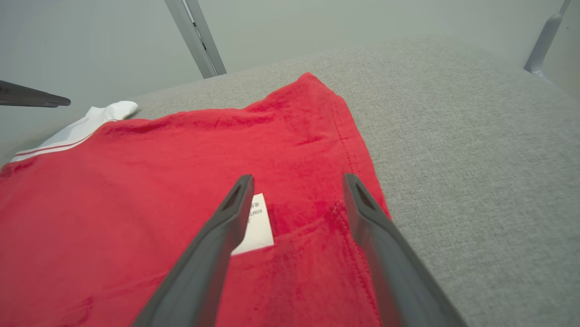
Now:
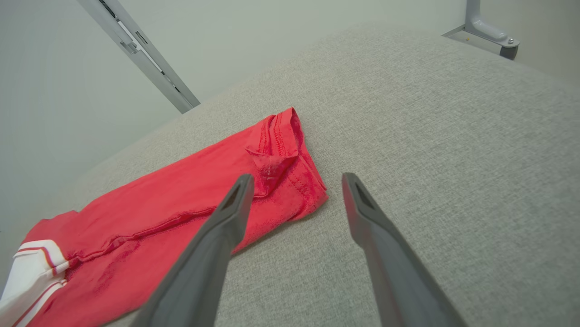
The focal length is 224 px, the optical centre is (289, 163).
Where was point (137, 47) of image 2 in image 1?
out of view
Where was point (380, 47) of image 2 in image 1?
[479, 72]
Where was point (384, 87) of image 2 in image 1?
[492, 127]
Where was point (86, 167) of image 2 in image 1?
[84, 103]
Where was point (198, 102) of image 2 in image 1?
[223, 68]
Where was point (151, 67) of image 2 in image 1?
[183, 14]
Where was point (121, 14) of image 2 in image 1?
out of view
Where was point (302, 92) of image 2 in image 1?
[373, 97]
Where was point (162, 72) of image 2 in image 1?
[193, 24]
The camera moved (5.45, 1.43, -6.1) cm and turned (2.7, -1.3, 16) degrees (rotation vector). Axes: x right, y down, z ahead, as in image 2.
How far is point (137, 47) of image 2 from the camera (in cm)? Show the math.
Same point in image 1: out of view, so can't triangulate
Depth ≈ 59.6 cm
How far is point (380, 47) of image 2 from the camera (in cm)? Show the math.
Same point in image 1: (479, 72)
Lens distortion: too large to triangulate
Depth ≈ 29.7 cm
